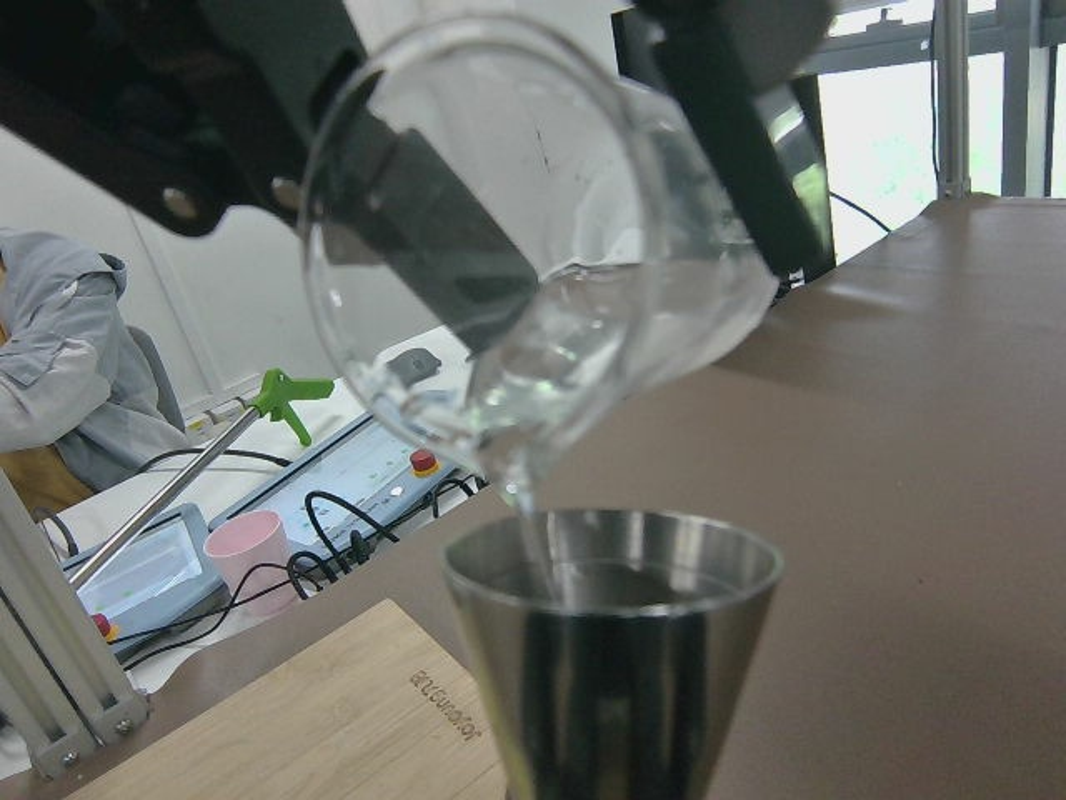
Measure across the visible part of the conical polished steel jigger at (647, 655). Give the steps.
True size ≈ 3.7 cm
Endpoints: (470, 655), (750, 655)
Apparent size = 750 - 470 = 280 px
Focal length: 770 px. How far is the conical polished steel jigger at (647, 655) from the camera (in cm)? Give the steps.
Depth = focal length · true size / apparent size = 770 · 3.7 / 280 = 10.2 cm
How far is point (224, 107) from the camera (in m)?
0.125
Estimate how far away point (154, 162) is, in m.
0.137
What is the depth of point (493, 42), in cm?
11.3
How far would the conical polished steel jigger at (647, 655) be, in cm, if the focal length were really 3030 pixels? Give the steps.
Depth = focal length · true size / apparent size = 3030 · 3.7 / 280 = 40.0 cm
